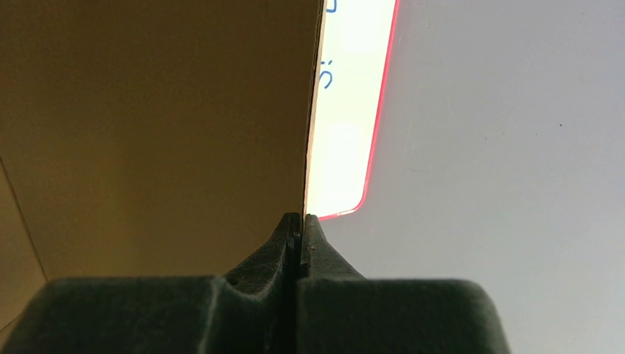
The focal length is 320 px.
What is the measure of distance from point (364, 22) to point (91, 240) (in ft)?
1.136

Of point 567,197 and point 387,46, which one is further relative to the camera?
point 567,197

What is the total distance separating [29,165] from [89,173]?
0.043m

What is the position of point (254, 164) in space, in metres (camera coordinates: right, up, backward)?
(-0.030, 0.008, -0.163)

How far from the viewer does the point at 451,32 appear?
16.10 inches

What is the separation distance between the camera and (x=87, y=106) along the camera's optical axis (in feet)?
0.564

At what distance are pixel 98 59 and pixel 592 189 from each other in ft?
1.834

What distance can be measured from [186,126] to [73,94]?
68 mm

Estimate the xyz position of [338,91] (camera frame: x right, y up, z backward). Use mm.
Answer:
(29, 105, -387)

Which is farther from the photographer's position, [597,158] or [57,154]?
[597,158]

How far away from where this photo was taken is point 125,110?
0.168 m

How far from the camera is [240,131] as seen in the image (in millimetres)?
160

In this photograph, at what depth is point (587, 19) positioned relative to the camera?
1.229 ft

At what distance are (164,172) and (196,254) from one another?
0.164ft

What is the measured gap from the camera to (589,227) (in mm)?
442

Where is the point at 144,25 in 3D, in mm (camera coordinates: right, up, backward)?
(-82, 74, -152)

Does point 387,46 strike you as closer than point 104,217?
No

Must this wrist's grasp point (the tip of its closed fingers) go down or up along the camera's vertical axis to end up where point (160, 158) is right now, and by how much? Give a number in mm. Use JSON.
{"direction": "up", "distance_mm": 30}

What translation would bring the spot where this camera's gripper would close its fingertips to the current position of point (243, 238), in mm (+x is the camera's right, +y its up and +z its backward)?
(-33, -14, -25)

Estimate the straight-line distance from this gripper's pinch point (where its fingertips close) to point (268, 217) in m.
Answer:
0.028

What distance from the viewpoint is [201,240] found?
181 mm

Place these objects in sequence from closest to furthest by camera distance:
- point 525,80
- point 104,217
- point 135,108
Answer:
point 135,108, point 104,217, point 525,80

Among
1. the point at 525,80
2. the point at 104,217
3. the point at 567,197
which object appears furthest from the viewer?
the point at 567,197

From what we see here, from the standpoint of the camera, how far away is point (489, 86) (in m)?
0.416

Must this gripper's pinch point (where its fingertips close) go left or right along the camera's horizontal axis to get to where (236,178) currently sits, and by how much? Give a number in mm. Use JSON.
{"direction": "left", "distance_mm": 35}

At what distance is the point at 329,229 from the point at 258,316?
0.474 meters

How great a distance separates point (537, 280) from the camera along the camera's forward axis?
47.8 centimetres
